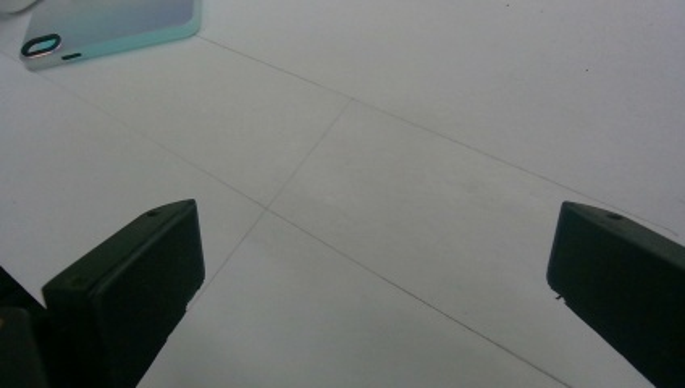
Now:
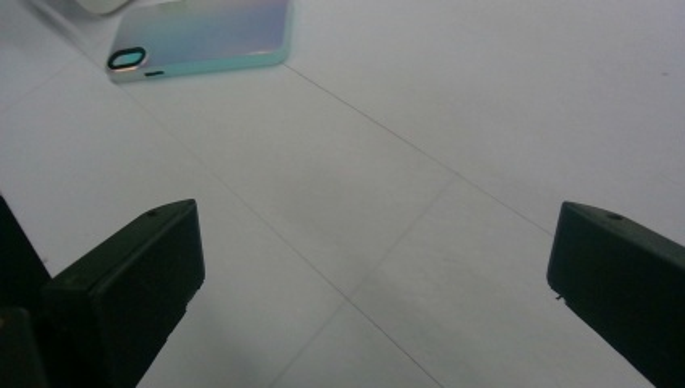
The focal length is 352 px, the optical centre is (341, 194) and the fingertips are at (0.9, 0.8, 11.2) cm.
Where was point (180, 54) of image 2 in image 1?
[94, 35]
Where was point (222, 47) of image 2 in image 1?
[135, 26]
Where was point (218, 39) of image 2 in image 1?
[131, 19]
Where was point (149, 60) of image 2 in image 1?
[64, 44]
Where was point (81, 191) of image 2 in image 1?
[6, 167]
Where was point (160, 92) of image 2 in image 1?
[80, 73]
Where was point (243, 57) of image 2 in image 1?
[155, 32]
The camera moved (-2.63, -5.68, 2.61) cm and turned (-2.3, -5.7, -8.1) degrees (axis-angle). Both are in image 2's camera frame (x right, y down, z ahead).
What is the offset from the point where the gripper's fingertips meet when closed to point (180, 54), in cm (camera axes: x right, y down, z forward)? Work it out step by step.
In image 1: (94, 35)
Lens distortion: small
Corrected for the turn = (94, 35) rotated by (2.3, 5.7, 8.1) degrees = (163, -2)
Shift in y = -2 - 54 = -56 px
Pixels from centre = -2 - 194 = -196 px
Depth = (focal length * move down - pixels from centre * move ahead) / shift = (352 * (-5.68) - (-196) * 2.61) / (-56) = (-1999.36 - (-511.56)) / (-56) = -1487.8 / (-56) = 26.6 cm
Right of the camera: about -12.3 cm
Down from the camera: about -10.7 cm
Offset = (right, down, depth) - fingertips = (-12.3, -10.7, 26.6) - (0.9, 0.8, 11.2) = (-13.2, -11.5, 15.4) cm
Would closing now pinch that exact spot? no
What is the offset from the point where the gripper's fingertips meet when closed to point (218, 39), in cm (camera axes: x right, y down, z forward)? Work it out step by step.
In image 1: (131, 19)
Lens distortion: small
Corrected for the turn = (131, 19) rotated by (2.3, 5.7, 8.1) degrees = (198, -15)
Shift in y = -15 - 39 = -54 px
Pixels from centre = -15 - 194 = -209 px
Depth = (focal length * move down - pixels from centre * move ahead) / shift = (352 * (-5.68) - (-209) * 2.61) / (-54) = (-1999.36 - (-545.49)) / (-54) = -1453.87 / (-54) = 26.9 cm
Right of the camera = (x - centre x) * depth / focal length = (218 - 341) * 26.9 / 352 = -9.4 cm
Down from the camera = (y - centre y) * depth / focal length = (39 - 194) * 26.9 / 352 = -11.8 cm
Offset = (right, down, depth) - fingertips = (-9.4, -11.8, 26.9) - (0.9, 0.8, 11.2) = (-10.3, -12.6, 15.7) cm
Would closing now pinch that exact spot? no
